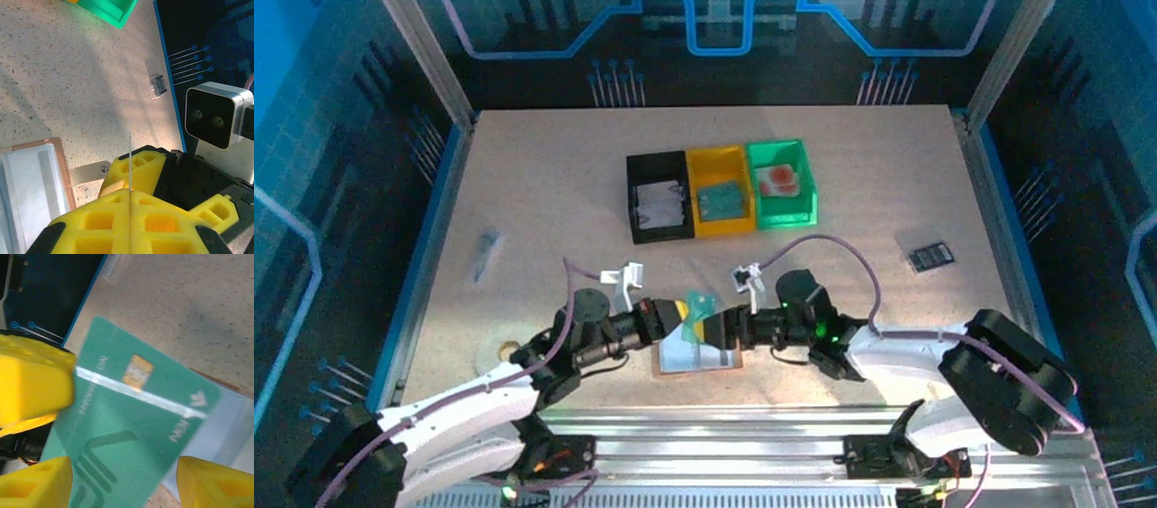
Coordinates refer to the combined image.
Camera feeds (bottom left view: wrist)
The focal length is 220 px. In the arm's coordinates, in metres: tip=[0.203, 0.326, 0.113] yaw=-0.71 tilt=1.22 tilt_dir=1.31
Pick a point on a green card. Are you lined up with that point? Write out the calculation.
Green card: at (131, 417)
Where the gripper would land if lowered vertically: (124, 467)
Gap right in the image ≈ 0.019 m
Gap up in the image ≈ 0.013 m
Image right, in the arm's axes = (cos(yaw), sin(yaw)) = (cos(-0.71), sin(-0.71)) = (0.758, -0.652)
Image up, in the arm's axes = (-sin(yaw), cos(yaw)) = (0.652, 0.758)
Move = gap right * image right + gap up * image up = 0.019 * (0.758, -0.652) + 0.013 * (0.652, 0.758) = (0.023, -0.003) m
Target = tip + move = (0.203, 0.326) + (0.023, -0.003) = (0.226, 0.323) m
Length of the move = sqrt(0.023^2 + (-0.003)^2) = 0.023 m
Lined up (within 0.02 m)? 0.023 >= 0.02, so no
